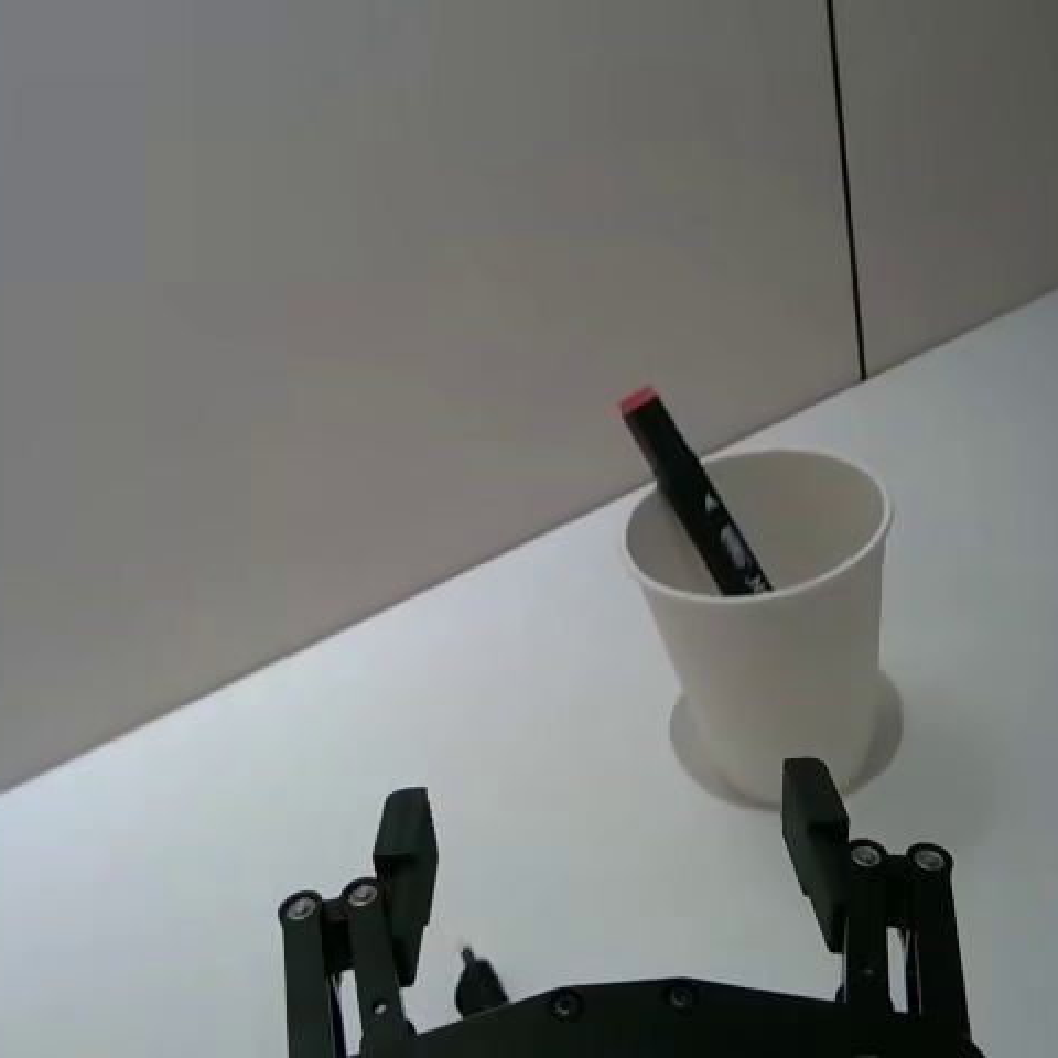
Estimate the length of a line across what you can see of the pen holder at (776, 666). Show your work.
Physical size ~ 12.5 cm
Edges: (741, 792), (762, 454)
Size in pixels = sqrt((762 - 741)**2 + (792 - 454)**2) = 339 px
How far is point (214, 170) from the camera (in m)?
0.37
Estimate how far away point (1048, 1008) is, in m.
0.24
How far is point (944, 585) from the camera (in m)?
0.39
